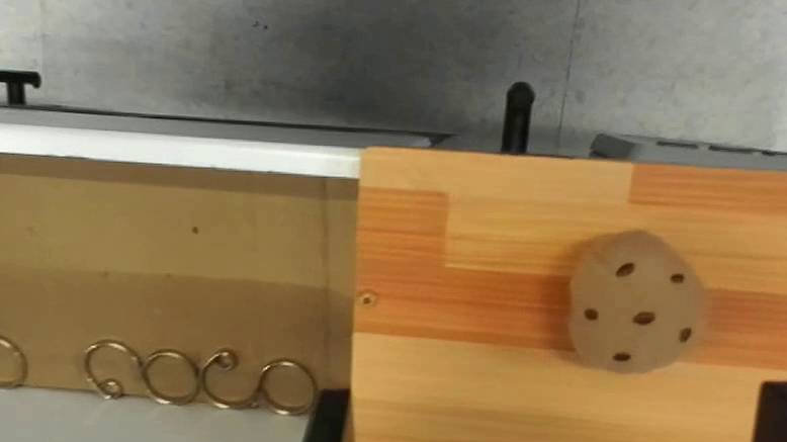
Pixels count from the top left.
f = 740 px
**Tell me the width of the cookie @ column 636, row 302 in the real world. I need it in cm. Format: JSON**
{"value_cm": 5.1}

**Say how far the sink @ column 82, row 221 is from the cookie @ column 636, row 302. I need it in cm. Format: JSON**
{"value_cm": 30.6}

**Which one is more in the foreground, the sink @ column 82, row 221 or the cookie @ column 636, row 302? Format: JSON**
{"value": "cookie"}

